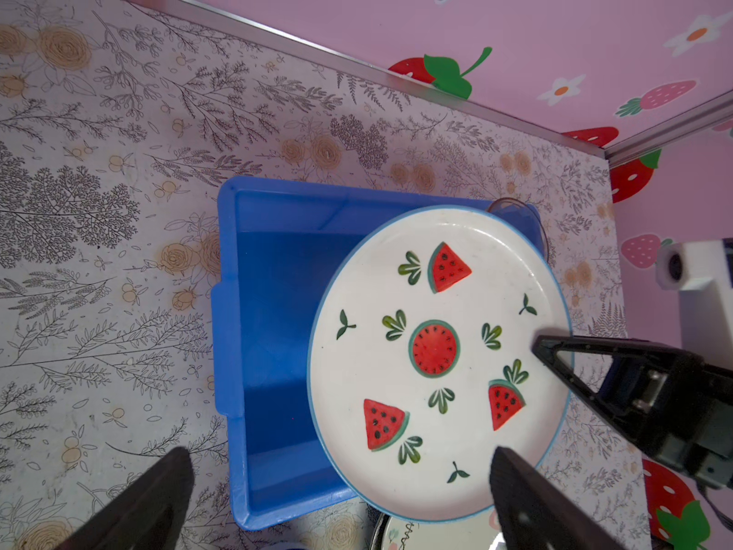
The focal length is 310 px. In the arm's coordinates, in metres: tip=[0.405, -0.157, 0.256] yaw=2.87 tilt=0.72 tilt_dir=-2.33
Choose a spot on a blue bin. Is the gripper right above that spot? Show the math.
Blue bin: pixel (290, 226)
Going straight down, the gripper lands at: (250, 381)
Offset right in the image ≈ 0.032 m
Offset up in the image ≈ 0.150 m
Image right, in the arm's axes = (cos(yaw), sin(yaw)) = (cos(2.87), sin(2.87)) = (-0.963, 0.268)
Image up, in the arm's axes = (-sin(yaw), cos(yaw)) = (-0.268, -0.963)
Move = offset right · image right + offset up · image up = 0.032 · (-0.963, 0.268) + 0.150 · (-0.268, -0.963) = (-0.071, -0.136) m
Goal = tip + move = (0.405, -0.157) + (-0.071, -0.136) = (0.334, -0.293) m
Length of the move = √((-0.071)² + (-0.136)²) = 0.153 m
Lined up (within 0.02 m)? 0.153 ≥ 0.02, so no
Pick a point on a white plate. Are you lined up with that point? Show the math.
White plate: pixel (370, 382)
Going straight down, the gripper lands at: (250, 381)
Offset right in the image ≈ 0.065 m
Offset up in the image ≈ 0.009 m
Image right, in the arm's axes = (cos(yaw), sin(yaw)) = (cos(2.87), sin(2.87)) = (-0.963, 0.268)
Image up, in the arm's axes = (-sin(yaw), cos(yaw)) = (-0.268, -0.963)
Move = offset right · image right + offset up · image up = 0.065 · (-0.963, 0.268) + 0.009 · (-0.268, -0.963) = (-0.065, 0.009) m
Goal = tip + move = (0.405, -0.157) + (-0.065, 0.009) = (0.340, -0.148) m
Length of the move = √((-0.065)² + 0.009²) = 0.066 m
Lined up (within 0.02 m)? 0.066 ≥ 0.02, so no
